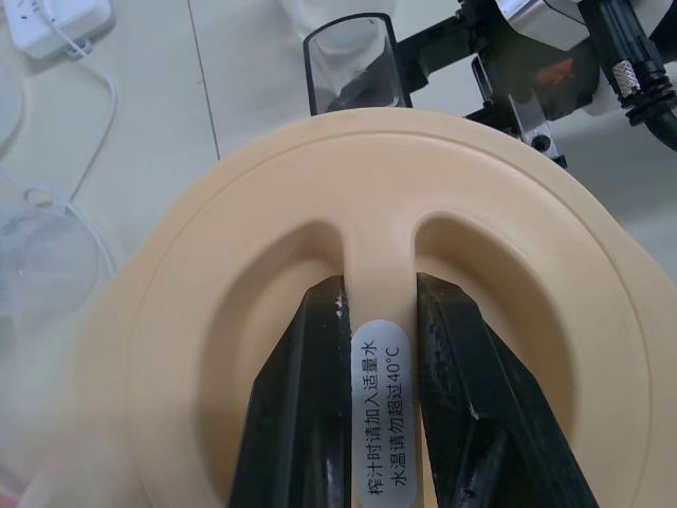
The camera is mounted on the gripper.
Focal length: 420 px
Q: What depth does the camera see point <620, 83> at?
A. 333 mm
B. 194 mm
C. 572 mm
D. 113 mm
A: D
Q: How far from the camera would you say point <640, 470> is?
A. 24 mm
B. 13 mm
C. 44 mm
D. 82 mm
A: D
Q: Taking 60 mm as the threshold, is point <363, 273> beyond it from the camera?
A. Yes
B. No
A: A
